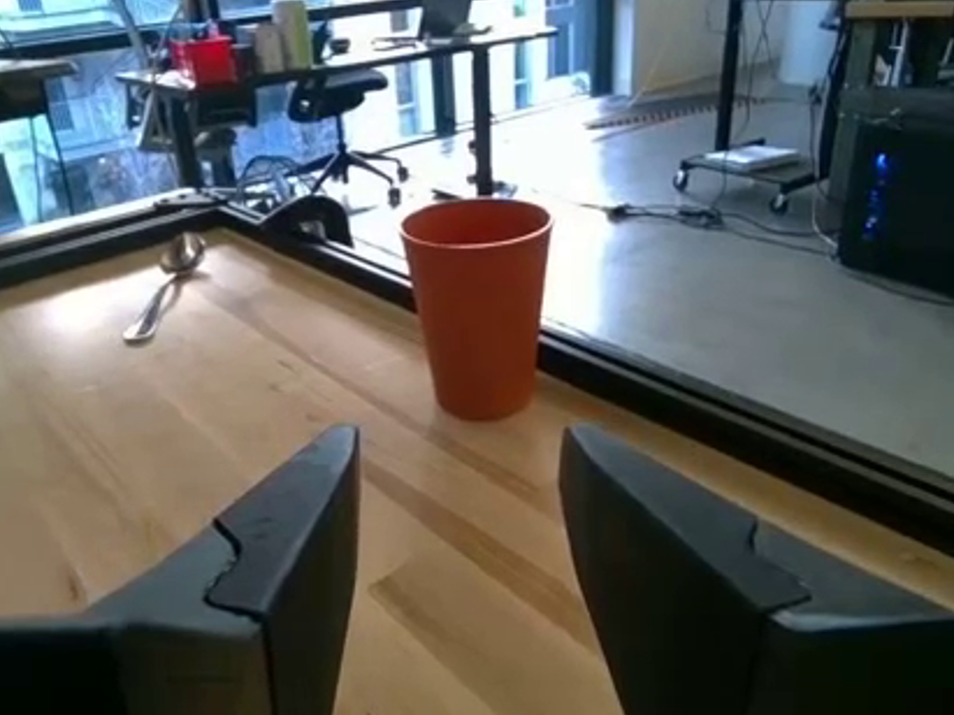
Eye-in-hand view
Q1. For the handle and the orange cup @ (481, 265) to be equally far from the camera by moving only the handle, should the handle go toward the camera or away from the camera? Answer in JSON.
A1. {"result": "toward the camera"}

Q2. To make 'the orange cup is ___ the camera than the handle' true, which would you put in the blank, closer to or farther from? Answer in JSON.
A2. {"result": "closer to"}

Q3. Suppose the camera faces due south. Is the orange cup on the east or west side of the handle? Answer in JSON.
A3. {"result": "west"}

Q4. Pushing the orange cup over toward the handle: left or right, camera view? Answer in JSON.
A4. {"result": "left"}

